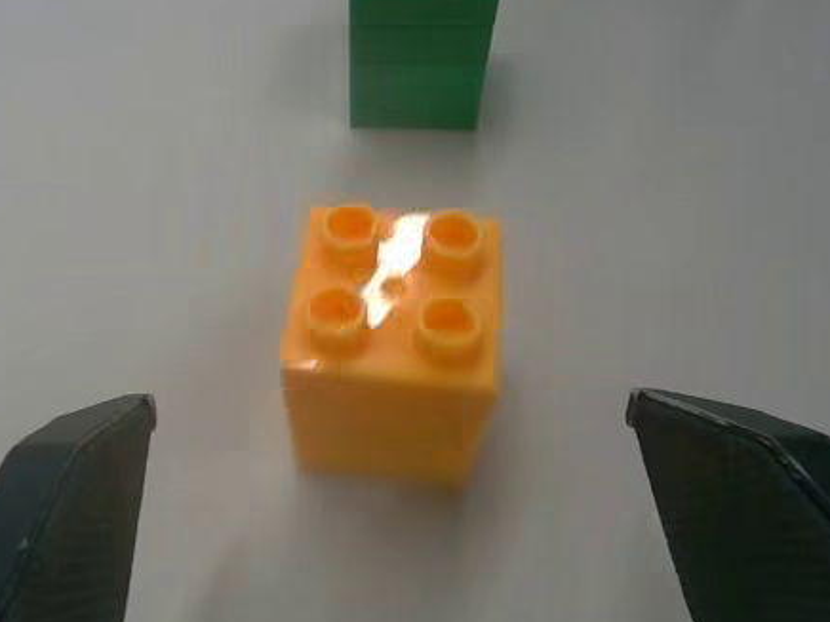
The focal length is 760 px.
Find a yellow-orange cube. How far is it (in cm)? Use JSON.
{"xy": [393, 326], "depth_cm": 10.7}
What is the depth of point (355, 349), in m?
0.10
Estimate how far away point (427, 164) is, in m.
0.17
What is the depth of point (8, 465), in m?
0.07
